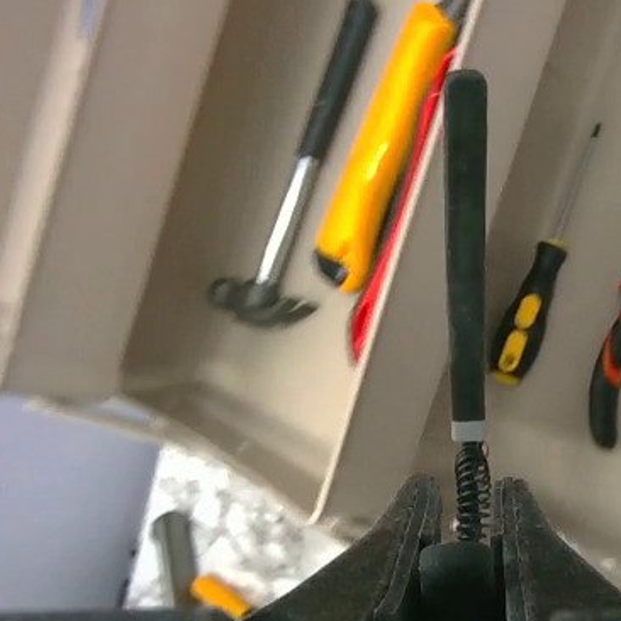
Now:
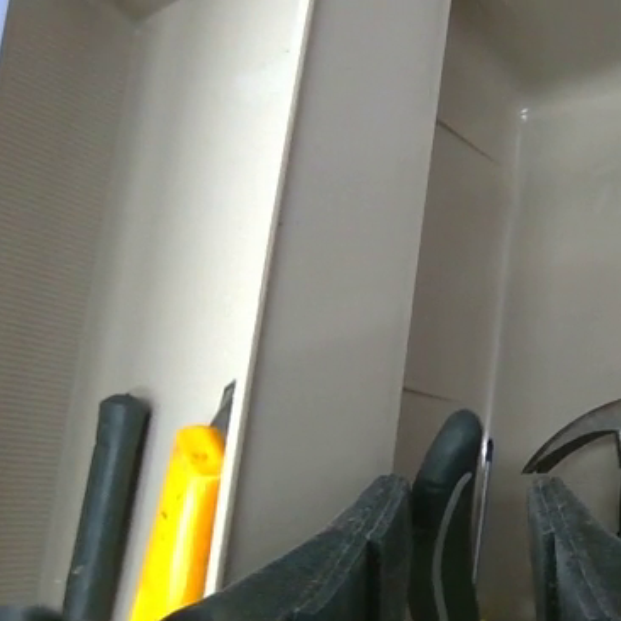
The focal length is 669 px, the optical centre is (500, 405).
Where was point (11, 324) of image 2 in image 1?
out of view
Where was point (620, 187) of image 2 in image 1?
out of view
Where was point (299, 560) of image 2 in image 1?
on the gripper
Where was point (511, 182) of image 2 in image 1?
out of view
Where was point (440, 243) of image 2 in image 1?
out of view
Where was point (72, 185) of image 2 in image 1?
out of view
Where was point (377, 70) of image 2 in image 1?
out of view
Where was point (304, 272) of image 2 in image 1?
out of view
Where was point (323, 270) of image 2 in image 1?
out of view
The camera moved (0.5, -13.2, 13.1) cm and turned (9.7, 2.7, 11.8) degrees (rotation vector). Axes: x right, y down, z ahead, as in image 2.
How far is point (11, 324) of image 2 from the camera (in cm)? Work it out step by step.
Same point in image 1: out of view, so can't triangulate
Depth ≈ 21.3 cm
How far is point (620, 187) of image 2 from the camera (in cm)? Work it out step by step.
Same point in image 1: out of view, so can't triangulate
Depth ≈ 26.9 cm
